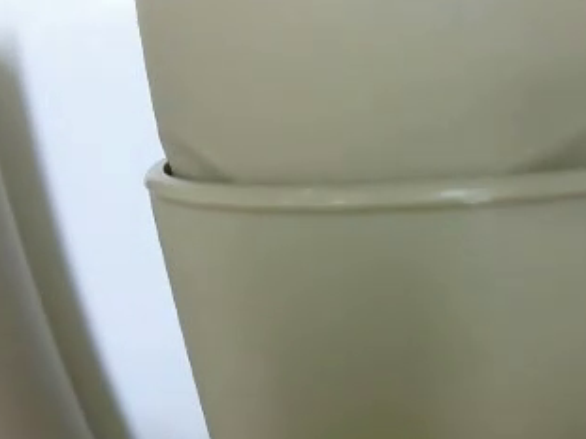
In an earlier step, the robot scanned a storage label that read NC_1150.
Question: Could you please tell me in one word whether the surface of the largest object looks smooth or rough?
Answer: smooth

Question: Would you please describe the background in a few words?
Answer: plain, bright, whitish background

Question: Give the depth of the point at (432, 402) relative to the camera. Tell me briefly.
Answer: The depth is 64 mm.

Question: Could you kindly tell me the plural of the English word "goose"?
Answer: The plural of "goose" is "geese".

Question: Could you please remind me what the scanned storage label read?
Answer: The scanned storage label read NC_1150.

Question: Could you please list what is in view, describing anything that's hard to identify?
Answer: large beige rimmed object, blurry beige shape

